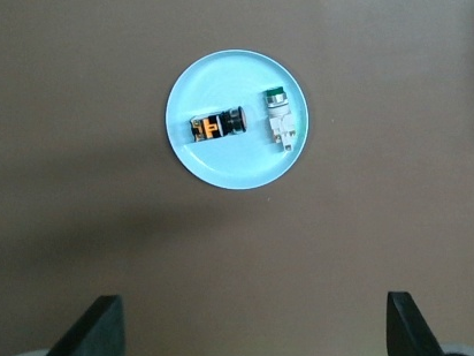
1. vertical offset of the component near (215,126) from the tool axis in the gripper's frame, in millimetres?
36 millimetres up
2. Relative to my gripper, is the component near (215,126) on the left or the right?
Left
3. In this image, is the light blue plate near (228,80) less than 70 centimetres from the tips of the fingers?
Yes
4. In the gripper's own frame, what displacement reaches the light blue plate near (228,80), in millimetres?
67 millimetres left, 95 millimetres up and 428 millimetres forward
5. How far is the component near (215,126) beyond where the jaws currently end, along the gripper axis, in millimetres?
408 millimetres
